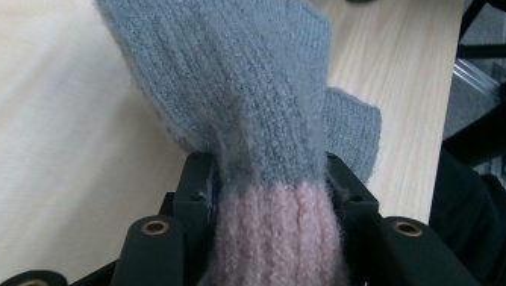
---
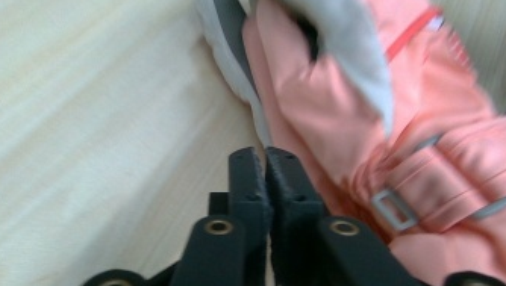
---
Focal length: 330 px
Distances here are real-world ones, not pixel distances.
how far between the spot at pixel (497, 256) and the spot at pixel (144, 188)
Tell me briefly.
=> Approximately 137 millimeters.
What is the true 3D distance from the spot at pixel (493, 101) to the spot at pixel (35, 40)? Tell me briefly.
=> Straight line: 299 millimeters.
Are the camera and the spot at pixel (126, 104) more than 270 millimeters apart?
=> No.
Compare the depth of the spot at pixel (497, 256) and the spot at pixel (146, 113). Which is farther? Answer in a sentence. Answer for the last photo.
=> The farther one is the spot at pixel (146, 113).
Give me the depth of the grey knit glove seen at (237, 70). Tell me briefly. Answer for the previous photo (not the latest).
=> 89 millimeters or so.
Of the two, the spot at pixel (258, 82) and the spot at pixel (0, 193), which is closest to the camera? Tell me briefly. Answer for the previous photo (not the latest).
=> The spot at pixel (258, 82), it seems.
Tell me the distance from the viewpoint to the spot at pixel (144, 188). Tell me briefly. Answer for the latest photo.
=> Looks like 157 millimeters.
